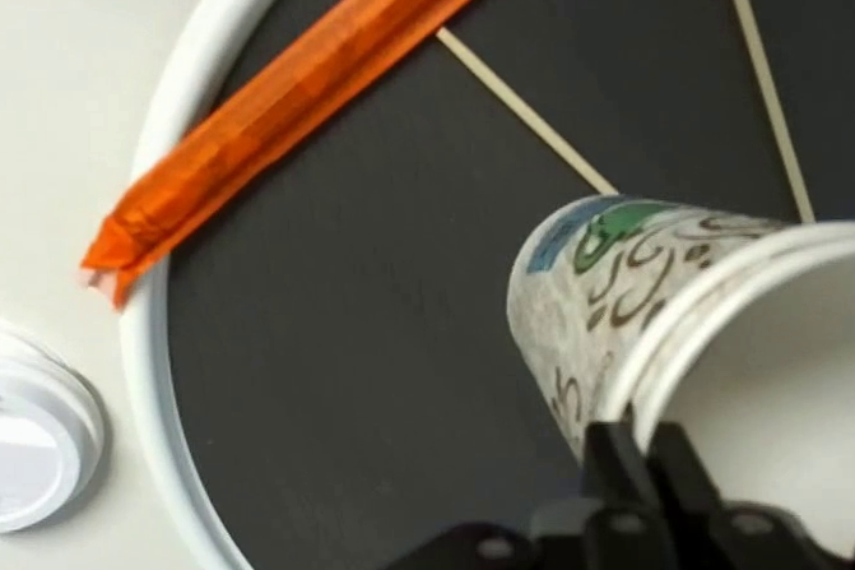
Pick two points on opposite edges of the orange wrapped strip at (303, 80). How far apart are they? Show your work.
Actual size ~ 2.6 cm
Endpoints: (279, 53), (333, 115)
Size in the image = sqrt((333 - 279)**2 + (115 - 53)**2) = 82 px
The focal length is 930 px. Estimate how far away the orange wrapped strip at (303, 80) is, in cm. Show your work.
Distance = focal length * actual size / size in the image = 930 * 2.6 / 82 = 29.5 cm
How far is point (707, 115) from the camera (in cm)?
35.0
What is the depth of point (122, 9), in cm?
32.4
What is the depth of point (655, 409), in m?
0.166
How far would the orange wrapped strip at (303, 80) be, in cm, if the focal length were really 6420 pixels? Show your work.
Distance = focal length * actual size / size in the image = 6420 * 2.6 / 82 = 203.6 cm
